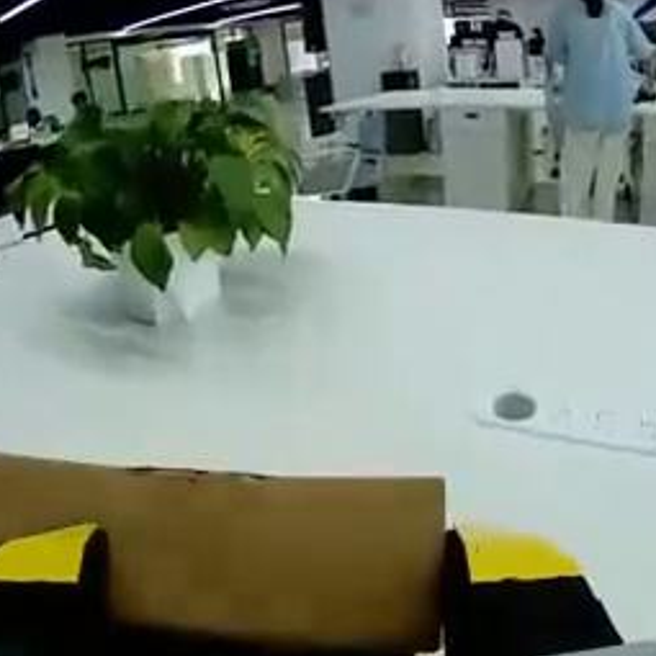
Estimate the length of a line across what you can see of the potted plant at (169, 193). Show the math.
True size: about 27.3 cm
Edge pixels: (102, 269), (246, 108)
Size in the image = sqrt((246 - 102)^2 + (269 - 108)^2) = 216 px
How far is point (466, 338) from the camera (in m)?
0.571
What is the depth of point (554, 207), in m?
3.032
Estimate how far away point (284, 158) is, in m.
0.695
